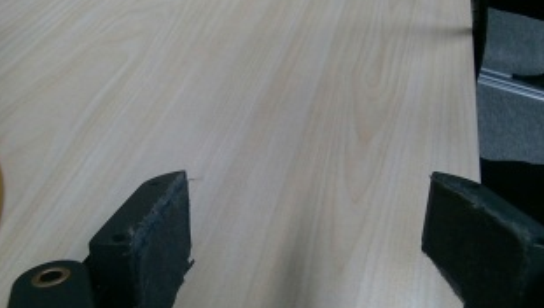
From the lens, the point at [237, 116] is about 228 mm away.
Taking depth into account, the point at [322, 125] and the point at [21, 191] are 164 mm apart.
Measured from the camera, the point at [112, 83] is 236 mm away.
Measured point to point, the point at [357, 135] and the point at [237, 116] are 73 mm apart.
Seen from the camera, the point at [21, 191] lies at a depth of 185 mm.
